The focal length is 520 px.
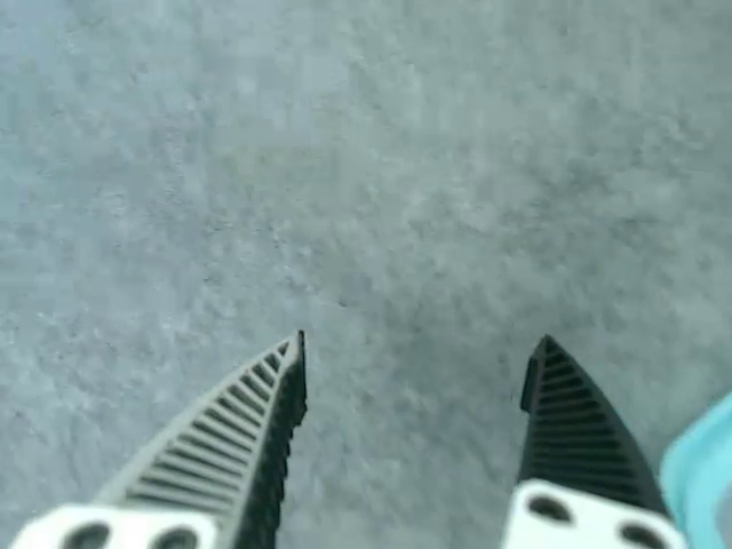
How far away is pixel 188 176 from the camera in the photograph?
0.206 m

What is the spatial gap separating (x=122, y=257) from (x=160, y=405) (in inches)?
2.37

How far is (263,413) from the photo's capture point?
10.4cm

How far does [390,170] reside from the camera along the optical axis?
199 millimetres

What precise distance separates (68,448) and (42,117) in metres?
0.136

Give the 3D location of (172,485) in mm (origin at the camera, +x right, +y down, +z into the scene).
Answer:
(-32, 34, 86)

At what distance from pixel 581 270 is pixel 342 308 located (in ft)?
0.296

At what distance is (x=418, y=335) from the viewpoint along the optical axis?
193 millimetres

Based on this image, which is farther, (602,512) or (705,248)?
(705,248)

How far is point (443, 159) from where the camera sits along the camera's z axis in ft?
0.644

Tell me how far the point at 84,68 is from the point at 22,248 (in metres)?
0.079

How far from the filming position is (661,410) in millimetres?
189

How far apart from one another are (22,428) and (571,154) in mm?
239

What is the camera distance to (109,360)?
0.204 metres

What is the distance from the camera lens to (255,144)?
0.202 meters

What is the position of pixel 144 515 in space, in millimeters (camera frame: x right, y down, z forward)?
(-32, 35, 76)

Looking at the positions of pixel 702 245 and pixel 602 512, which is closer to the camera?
pixel 602 512

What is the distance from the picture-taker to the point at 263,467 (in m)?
0.092

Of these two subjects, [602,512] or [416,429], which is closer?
[602,512]

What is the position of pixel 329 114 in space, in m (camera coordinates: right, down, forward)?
(-0.013, -0.064, 0.201)

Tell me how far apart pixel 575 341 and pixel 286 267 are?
0.367 ft
